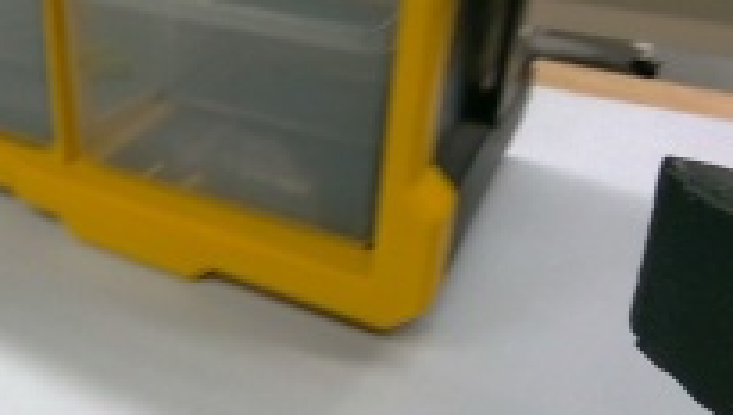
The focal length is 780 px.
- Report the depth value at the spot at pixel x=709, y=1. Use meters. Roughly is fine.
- 1.35 meters
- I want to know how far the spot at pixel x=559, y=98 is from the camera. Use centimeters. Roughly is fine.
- 42 centimeters
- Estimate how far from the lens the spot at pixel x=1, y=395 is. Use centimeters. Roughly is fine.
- 20 centimeters
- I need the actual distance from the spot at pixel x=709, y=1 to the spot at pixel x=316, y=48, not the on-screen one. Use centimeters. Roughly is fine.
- 129 centimeters
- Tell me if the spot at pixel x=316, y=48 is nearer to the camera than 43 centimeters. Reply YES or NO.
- YES
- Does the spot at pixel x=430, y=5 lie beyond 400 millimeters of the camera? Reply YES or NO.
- NO
